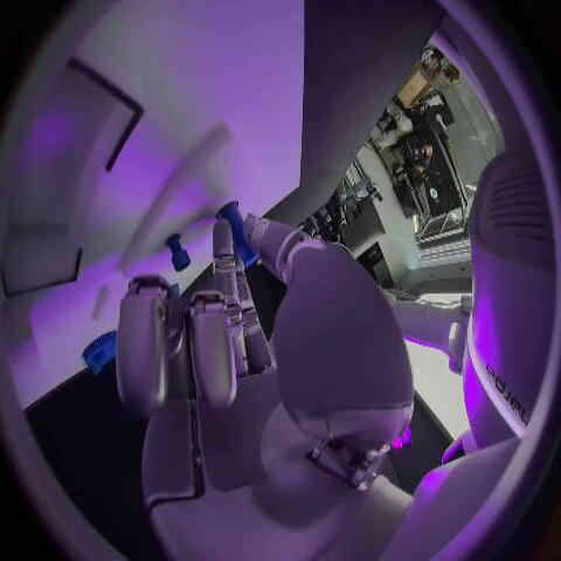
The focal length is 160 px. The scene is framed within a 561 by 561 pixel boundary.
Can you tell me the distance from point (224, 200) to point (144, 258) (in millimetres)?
73

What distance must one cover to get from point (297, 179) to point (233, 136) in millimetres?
136

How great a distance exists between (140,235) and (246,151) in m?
0.079

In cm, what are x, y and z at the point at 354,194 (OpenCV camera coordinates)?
(71.6, -62.6, 125.4)

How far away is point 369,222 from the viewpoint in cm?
128.1

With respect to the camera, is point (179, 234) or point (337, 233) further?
point (337, 233)

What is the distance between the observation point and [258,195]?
0.158 metres

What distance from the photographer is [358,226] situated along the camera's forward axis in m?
1.331

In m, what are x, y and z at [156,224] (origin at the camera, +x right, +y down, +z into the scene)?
(-0.074, -0.027, 0.079)

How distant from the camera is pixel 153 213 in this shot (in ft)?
0.231

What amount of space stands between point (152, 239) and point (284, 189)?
162 mm

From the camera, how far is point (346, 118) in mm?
121

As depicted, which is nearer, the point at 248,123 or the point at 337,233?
the point at 248,123

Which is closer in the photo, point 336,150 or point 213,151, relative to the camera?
point 213,151

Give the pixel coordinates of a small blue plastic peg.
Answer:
(237,228)

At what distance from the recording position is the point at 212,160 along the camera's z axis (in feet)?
0.250

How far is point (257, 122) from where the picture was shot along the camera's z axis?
0.074m

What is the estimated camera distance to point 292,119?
88mm
